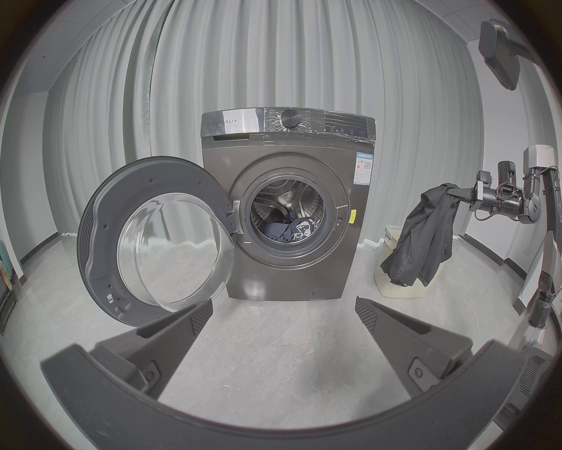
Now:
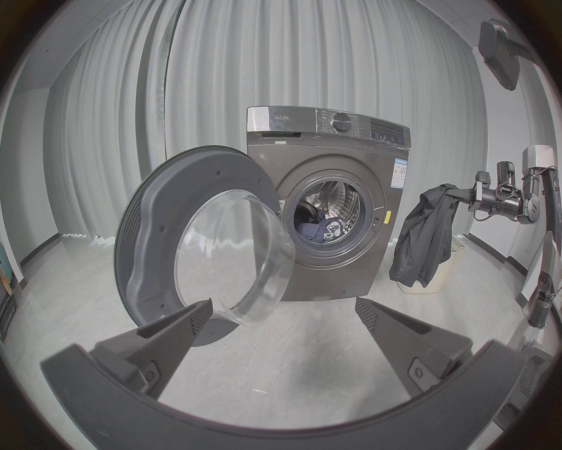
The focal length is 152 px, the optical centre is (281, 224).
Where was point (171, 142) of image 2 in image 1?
[156, 146]
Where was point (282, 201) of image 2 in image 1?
[237, 201]
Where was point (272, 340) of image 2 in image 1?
[235, 337]
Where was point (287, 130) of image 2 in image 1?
[235, 132]
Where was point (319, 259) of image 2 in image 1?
[281, 259]
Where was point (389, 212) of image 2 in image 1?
[354, 210]
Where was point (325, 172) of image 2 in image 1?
[277, 171]
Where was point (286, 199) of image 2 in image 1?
[240, 199]
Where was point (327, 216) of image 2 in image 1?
[299, 216]
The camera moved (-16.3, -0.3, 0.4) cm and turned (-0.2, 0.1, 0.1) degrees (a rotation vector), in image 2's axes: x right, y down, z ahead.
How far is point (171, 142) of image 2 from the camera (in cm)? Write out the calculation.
Match in image 1: (156, 146)
Lens distortion: too large to triangulate
Depth: about 85.9 cm
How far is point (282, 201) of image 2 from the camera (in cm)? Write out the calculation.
Match in image 1: (237, 201)
Lens distortion: small
With the camera's turn undone = (237, 201) rotated by (0.2, -0.1, -0.1) degrees = (237, 201)
Shift in x = 237 - 282 = -45 px
Pixels from centre = 237 - 281 = -44 px
Depth = (focal length * move right - pixels from centre * move ahead) / shift = (152 * (-16.3) - (-44) * 0.4) / (-45) = (-2477.6 - (-17.6)) / (-45) = -2460 / (-45) = 54.7 cm
